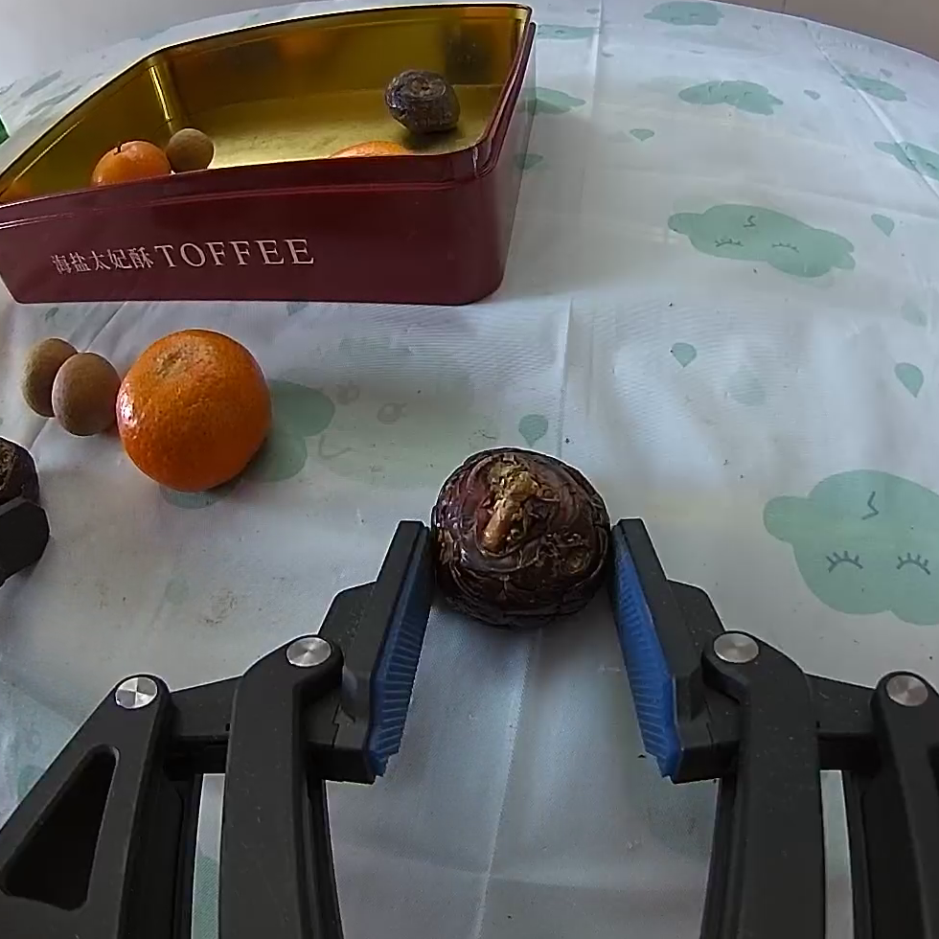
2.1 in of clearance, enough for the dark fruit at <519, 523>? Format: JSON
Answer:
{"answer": true}
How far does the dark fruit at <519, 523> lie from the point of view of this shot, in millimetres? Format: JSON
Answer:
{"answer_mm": 108}
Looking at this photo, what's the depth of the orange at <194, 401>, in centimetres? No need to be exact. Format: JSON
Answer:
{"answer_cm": 12}
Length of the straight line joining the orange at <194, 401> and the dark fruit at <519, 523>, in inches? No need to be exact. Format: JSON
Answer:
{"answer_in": 3}
